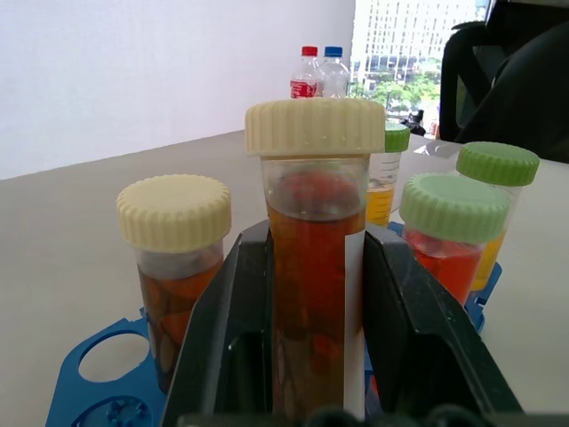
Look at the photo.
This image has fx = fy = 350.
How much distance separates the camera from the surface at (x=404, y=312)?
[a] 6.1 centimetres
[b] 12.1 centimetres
[a]
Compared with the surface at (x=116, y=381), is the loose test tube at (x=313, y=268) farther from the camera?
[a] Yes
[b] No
[b]
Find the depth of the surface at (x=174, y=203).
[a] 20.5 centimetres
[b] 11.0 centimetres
[b]
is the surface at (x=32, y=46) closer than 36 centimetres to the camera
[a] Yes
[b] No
[b]
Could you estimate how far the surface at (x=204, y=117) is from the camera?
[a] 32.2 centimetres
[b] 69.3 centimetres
[b]
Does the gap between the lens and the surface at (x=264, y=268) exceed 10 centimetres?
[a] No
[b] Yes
[a]
